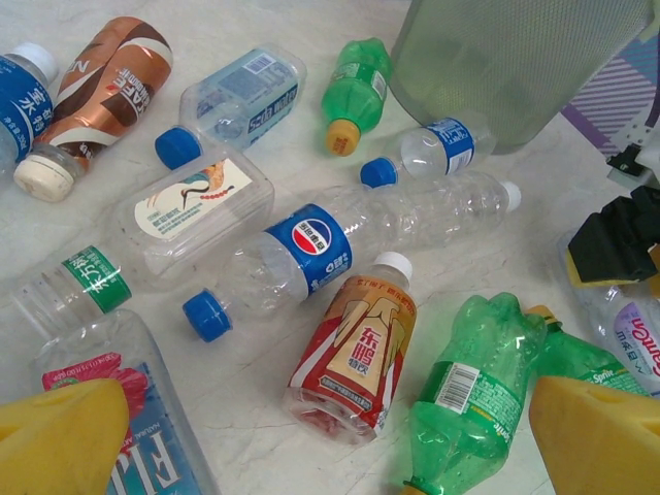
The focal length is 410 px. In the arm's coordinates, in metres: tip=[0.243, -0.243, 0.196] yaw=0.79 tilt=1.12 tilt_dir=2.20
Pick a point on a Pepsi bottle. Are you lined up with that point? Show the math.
Pepsi bottle: pixel (309, 248)
Spot straight below the gripper: (232, 489)
Offset right in the picture ≈ 0.026 m
Offset up in the picture ≈ 0.131 m
Picture right, in the arm's axes = (cos(yaw), sin(yaw)) = (cos(0.79), sin(0.79)) = (0.704, 0.710)
Picture up, in the arm's axes = (-sin(yaw), cos(yaw)) = (-0.710, 0.704)
Move = offset right · picture right + offset up · picture up = 0.026 · (0.704, 0.710) + 0.131 · (-0.710, 0.704) = (-0.075, 0.111) m
New position = tip + move = (0.243, -0.243) + (-0.075, 0.111) = (0.168, -0.132) m
Length of the move = √((-0.075)² + 0.111²) = 0.134 m
Lined up (within 0.02 m)? 0.134 ≥ 0.02, so no
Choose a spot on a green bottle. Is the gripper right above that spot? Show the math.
Green bottle: pixel (469, 397)
Spot straight below the gripper: (232, 489)
Offset right in the picture ≈ 0.127 m
Offset up in the picture ≈ 0.044 m
Picture right, in the arm's axes = (cos(yaw), sin(yaw)) = (cos(0.79), sin(0.79)) = (0.704, 0.710)
Picture up, in the arm's axes = (-sin(yaw), cos(yaw)) = (-0.710, 0.704)
Move = offset right · picture right + offset up · picture up = 0.127 · (0.704, 0.710) + 0.044 · (-0.710, 0.704) = (0.058, 0.121) m
New position = tip + move = (0.243, -0.243) + (0.058, 0.121) = (0.301, -0.122) m
Length of the move = √(0.058² + 0.121²) = 0.134 m
Lined up (within 0.02 m)? 0.134 ≥ 0.02, so no
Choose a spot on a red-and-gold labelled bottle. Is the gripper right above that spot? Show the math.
Red-and-gold labelled bottle: pixel (356, 357)
Spot straight below the gripper: (232, 489)
Offset right in the picture ≈ 0.054 m
Offset up in the picture ≈ 0.061 m
Picture right, in the arm's axes = (cos(yaw), sin(yaw)) = (cos(0.79), sin(0.79)) = (0.704, 0.710)
Picture up, in the arm's axes = (-sin(yaw), cos(yaw)) = (-0.710, 0.704)
Move = offset right · picture right + offset up · picture up = 0.054 · (0.704, 0.710) + 0.061 · (-0.710, 0.704) = (-0.005, 0.081) m
New position = tip + move = (0.243, -0.243) + (-0.005, 0.081) = (0.238, -0.162) m
Length of the move = √((-0.005)² + 0.081²) = 0.081 m
Lined up (within 0.02 m)? 0.081 ≥ 0.02, so no
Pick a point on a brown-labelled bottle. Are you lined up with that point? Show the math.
Brown-labelled bottle: pixel (103, 88)
Spot straight below the gripper: (232, 489)
Offset right in the picture ≈ -0.133 m
Offset up in the picture ≈ 0.245 m
Picture right, in the arm's axes = (cos(yaw), sin(yaw)) = (cos(0.79), sin(0.79)) = (0.704, 0.710)
Picture up, in the arm's axes = (-sin(yaw), cos(yaw)) = (-0.710, 0.704)
Move = offset right · picture right + offset up · picture up = -0.133 · (0.704, 0.710) + 0.245 · (-0.710, 0.704) = (-0.268, 0.078) m
New position = tip + move = (0.243, -0.243) + (-0.268, 0.078) = (-0.025, -0.165) m
Length of the move = √((-0.268)² + 0.078²) = 0.279 m
Lined up (within 0.02 m)? 0.279 ≥ 0.02, so no
